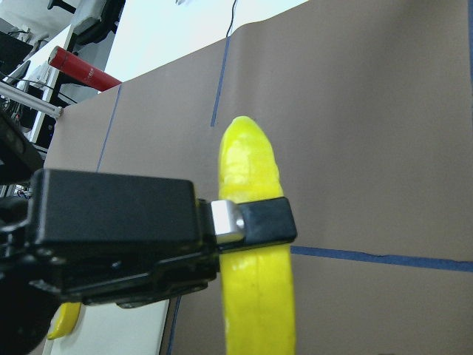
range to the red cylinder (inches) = 40.7
